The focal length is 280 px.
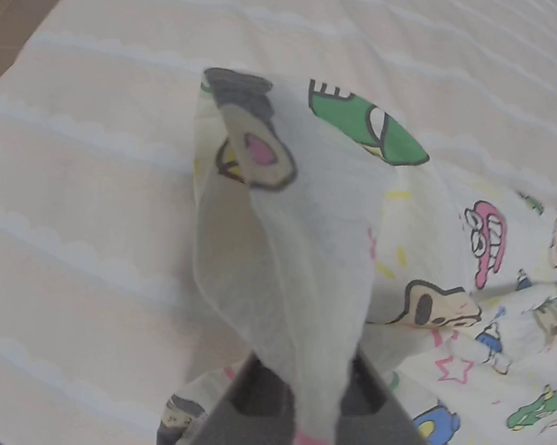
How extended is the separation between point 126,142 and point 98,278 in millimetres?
90

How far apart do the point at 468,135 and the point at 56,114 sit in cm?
34.0

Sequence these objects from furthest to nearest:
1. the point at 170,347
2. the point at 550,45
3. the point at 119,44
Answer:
the point at 550,45 > the point at 119,44 > the point at 170,347

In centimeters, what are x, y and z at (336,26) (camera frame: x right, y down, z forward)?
(5.0, -17.5, 20.6)

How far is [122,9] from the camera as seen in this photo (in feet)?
0.64

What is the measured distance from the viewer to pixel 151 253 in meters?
0.16

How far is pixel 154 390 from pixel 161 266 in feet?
0.24

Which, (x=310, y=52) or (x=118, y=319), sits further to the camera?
(x=310, y=52)

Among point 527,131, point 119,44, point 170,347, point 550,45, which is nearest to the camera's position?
point 170,347

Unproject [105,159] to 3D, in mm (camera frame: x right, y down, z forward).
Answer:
(-118, -38, 170)

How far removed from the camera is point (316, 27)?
0.20 metres

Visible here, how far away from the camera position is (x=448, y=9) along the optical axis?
229mm

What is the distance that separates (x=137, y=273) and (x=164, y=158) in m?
0.07

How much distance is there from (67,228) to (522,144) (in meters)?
0.39

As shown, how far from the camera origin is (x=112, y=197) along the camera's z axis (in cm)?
16.6

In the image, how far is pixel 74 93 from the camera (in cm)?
17.7

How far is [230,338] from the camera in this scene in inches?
6.19

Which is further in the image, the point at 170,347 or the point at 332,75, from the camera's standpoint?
the point at 332,75

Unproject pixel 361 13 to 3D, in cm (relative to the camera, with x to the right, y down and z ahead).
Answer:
(7.9, -20.2, 21.2)

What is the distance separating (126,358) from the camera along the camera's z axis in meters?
0.15

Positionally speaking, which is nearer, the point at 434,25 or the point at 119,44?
the point at 119,44

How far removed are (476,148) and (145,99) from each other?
271mm

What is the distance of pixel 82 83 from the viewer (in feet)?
0.59
